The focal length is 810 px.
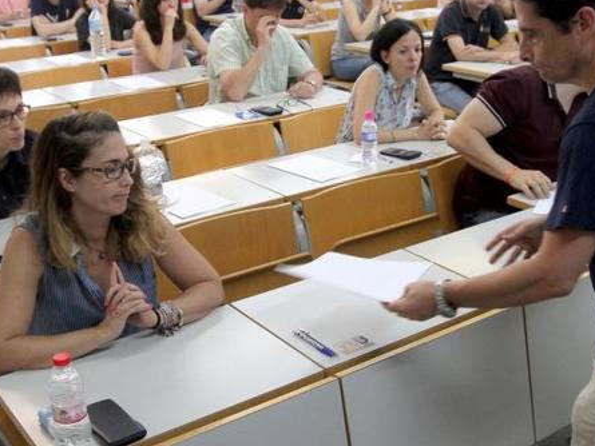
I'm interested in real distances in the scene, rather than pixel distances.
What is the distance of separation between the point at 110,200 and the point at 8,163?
1001 millimetres

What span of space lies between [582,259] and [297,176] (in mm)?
1736

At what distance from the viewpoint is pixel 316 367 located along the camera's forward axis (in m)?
1.71

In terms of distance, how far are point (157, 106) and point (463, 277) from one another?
2.73 meters

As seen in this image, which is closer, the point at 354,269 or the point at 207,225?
the point at 354,269

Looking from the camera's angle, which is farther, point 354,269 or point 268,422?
point 354,269

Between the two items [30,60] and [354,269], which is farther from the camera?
[30,60]

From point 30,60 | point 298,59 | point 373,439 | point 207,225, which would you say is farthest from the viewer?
point 30,60

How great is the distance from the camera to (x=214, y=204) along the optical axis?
9.13 feet

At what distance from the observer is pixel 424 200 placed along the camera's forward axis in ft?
10.2

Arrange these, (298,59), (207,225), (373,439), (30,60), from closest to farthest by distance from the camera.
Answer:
(373,439) → (207,225) → (298,59) → (30,60)

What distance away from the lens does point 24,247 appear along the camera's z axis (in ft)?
6.16

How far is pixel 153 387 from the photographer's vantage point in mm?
1676

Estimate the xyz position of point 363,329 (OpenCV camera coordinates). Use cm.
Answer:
(15, 25, 188)

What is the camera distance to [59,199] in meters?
1.95

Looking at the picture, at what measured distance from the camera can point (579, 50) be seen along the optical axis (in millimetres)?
1427

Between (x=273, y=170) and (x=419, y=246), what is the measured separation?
37.6 inches

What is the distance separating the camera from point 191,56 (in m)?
6.50

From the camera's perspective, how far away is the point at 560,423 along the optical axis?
211cm

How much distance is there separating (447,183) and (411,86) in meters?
0.67

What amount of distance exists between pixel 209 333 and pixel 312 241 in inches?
36.0

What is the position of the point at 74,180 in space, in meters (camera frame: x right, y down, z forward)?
(-0.53, -0.10, 1.94)

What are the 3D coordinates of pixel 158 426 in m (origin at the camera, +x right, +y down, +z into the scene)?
(-0.26, 0.38, 1.52)
